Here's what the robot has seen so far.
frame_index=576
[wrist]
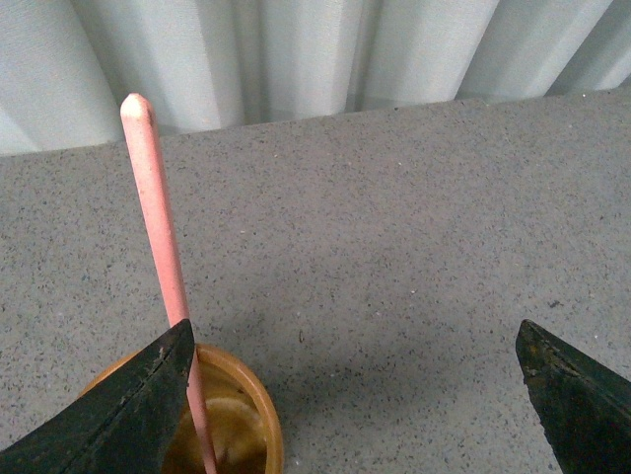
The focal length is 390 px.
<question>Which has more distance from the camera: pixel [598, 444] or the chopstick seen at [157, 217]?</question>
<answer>The chopstick seen at [157, 217]</answer>
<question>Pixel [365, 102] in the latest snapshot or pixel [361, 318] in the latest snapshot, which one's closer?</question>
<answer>Pixel [361, 318] in the latest snapshot</answer>
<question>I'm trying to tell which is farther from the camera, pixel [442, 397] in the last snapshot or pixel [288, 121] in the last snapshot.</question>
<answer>Pixel [288, 121] in the last snapshot</answer>
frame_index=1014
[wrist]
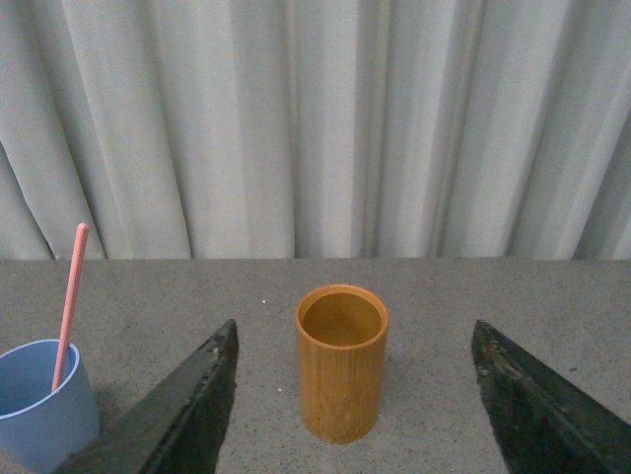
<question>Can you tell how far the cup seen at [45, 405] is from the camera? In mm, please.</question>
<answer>Roughly 291 mm</answer>
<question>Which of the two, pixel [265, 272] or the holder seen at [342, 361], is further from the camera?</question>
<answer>Pixel [265, 272]</answer>
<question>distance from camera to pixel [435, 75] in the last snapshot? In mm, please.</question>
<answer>Roughly 520 mm</answer>
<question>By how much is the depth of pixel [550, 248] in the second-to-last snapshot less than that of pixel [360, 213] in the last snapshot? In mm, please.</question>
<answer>285 mm</answer>
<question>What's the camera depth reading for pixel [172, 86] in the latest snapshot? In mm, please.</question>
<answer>Roughly 530 mm</answer>
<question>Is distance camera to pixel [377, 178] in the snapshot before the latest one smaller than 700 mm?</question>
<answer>Yes</answer>
